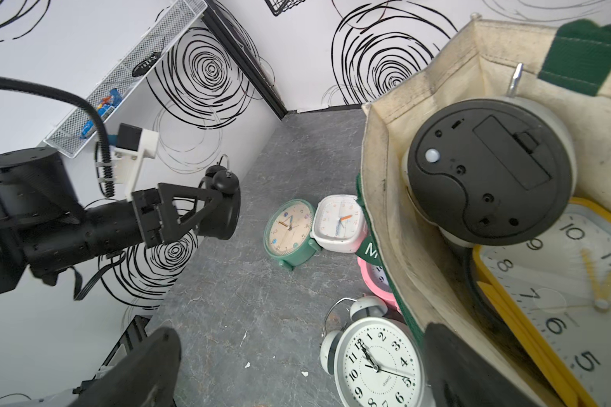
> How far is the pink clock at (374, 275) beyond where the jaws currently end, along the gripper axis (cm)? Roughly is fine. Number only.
22
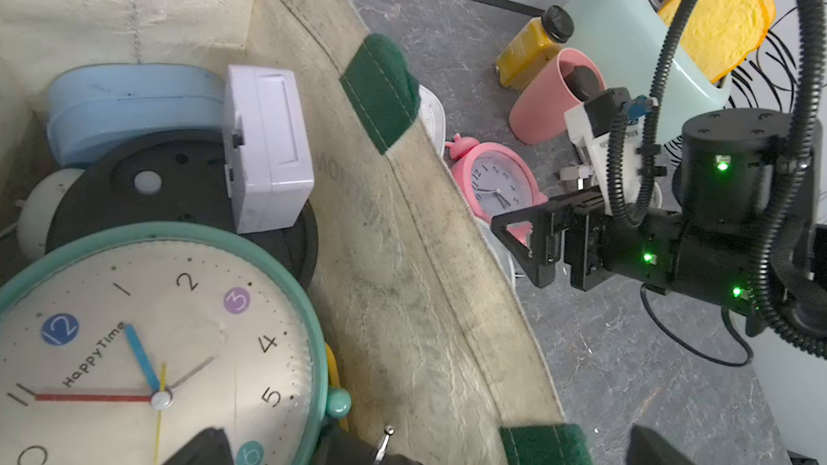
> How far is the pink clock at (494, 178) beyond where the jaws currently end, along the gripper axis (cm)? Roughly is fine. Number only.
37
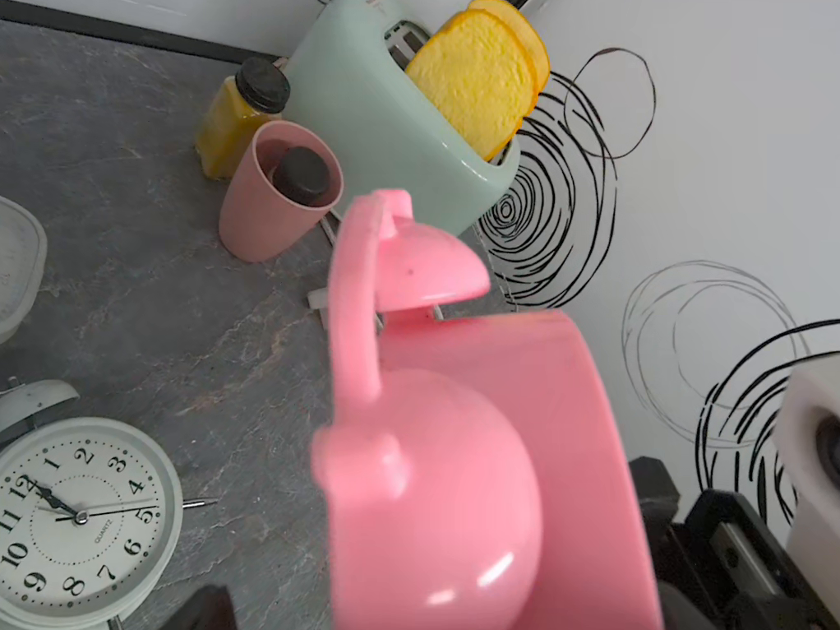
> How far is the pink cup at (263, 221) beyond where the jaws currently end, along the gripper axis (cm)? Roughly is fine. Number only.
35
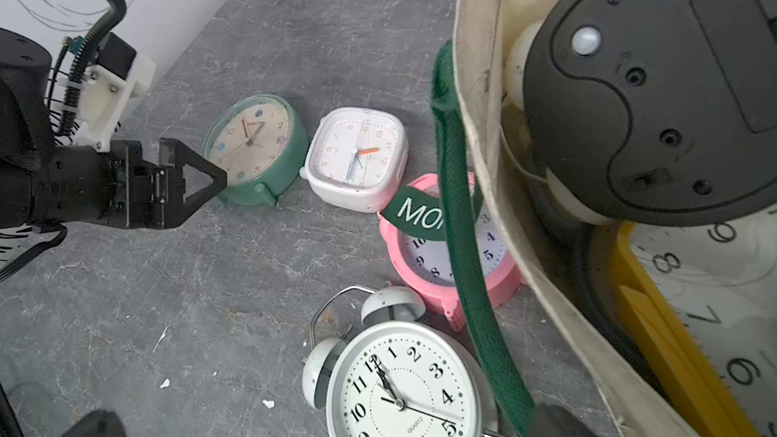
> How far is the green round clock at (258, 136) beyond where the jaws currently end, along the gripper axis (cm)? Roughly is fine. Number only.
40
